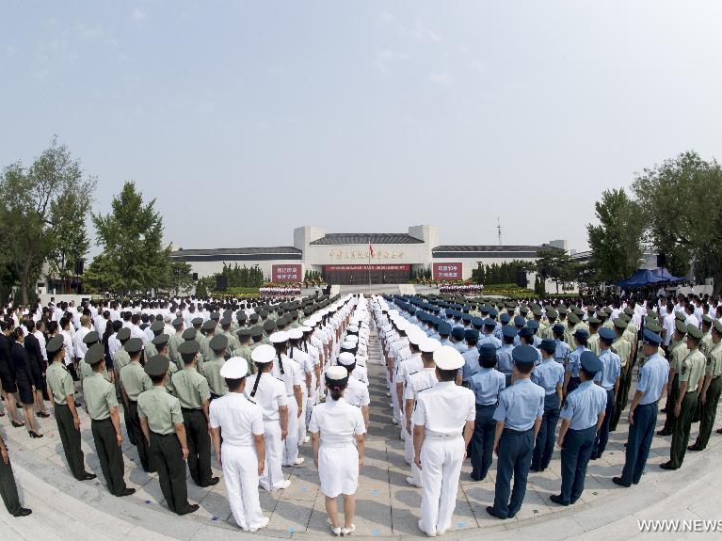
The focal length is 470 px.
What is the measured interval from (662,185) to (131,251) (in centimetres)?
3234

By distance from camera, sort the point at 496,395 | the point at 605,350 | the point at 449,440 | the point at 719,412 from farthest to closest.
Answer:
the point at 719,412 → the point at 605,350 → the point at 496,395 → the point at 449,440

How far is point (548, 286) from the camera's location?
46.1m

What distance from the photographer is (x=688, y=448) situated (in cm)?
608

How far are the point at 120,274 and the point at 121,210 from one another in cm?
446

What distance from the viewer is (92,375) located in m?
4.85

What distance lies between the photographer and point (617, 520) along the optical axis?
438 centimetres

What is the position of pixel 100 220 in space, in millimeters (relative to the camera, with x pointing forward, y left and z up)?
(31480, 17520, 3343)

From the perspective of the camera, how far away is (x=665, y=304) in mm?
14886

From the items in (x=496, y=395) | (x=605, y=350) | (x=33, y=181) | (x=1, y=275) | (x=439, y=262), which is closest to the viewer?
(x=496, y=395)

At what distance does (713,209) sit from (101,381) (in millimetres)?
27330

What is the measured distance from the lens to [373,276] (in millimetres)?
58297

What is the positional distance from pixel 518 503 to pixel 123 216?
3336cm

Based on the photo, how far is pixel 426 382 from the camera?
4.89 metres

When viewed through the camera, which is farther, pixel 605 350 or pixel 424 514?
pixel 605 350

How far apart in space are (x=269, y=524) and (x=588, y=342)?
468cm

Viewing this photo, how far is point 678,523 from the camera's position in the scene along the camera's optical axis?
14.4 feet

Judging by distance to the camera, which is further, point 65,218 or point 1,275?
point 1,275

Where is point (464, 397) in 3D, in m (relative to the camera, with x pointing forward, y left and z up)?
(3.81, -0.83, -1.03)

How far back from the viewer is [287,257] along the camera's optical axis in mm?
58350

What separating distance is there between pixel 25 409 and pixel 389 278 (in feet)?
173

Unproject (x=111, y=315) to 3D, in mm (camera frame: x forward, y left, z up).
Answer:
(12780, 6793, -1234)

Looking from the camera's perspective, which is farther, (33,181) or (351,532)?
(33,181)
